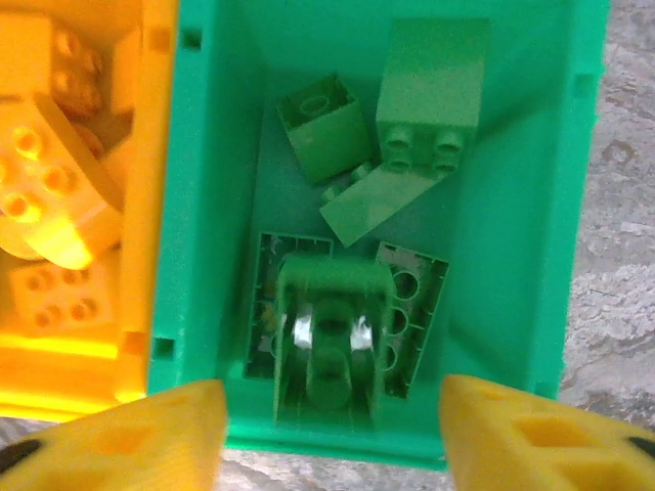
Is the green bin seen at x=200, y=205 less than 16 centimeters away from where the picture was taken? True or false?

true

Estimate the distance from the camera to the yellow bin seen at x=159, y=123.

11.5 centimeters

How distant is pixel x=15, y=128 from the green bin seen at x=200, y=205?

7.9 centimeters

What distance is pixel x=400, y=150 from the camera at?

13.8 centimeters

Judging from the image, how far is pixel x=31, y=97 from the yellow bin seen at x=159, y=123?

6.5 centimeters

